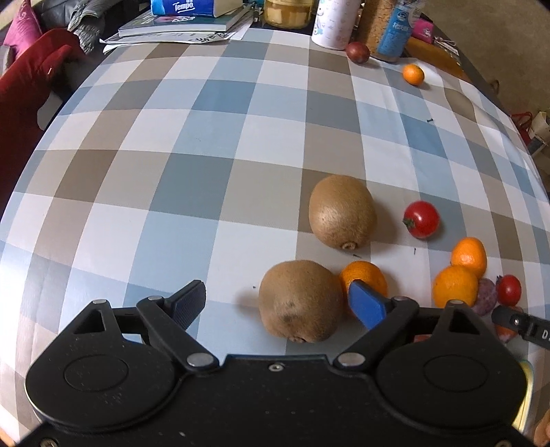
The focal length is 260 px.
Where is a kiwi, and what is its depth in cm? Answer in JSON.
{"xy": [299, 305], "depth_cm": 13.8}
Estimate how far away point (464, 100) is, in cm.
33.4
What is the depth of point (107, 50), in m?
0.33
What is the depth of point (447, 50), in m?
0.49
